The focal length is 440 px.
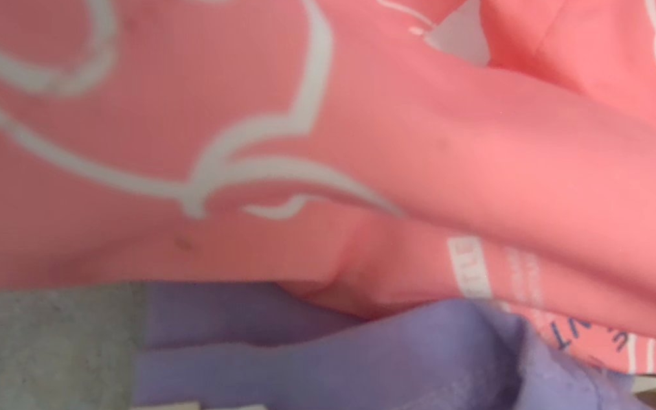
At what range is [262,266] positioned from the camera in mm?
77

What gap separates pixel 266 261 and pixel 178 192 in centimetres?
2.6

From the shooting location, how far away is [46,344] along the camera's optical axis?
119mm

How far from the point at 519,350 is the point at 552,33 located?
7.3 cm

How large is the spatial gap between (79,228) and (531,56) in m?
0.101

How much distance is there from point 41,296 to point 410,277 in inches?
3.74

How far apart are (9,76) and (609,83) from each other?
0.366 feet

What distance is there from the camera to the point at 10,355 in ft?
0.377

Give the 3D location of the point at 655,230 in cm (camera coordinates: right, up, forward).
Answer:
(4.7, -0.3, 5.5)

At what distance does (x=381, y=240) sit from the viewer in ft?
0.242

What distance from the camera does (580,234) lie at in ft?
0.180

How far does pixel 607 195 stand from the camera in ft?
0.178

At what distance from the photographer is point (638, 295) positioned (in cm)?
6.3

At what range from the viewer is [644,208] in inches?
2.15

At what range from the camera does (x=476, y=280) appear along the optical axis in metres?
0.073

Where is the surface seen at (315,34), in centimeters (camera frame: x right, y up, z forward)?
(-0.1, 1.6, 4.8)

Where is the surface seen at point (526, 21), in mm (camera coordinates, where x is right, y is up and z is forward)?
(49, 42, 106)
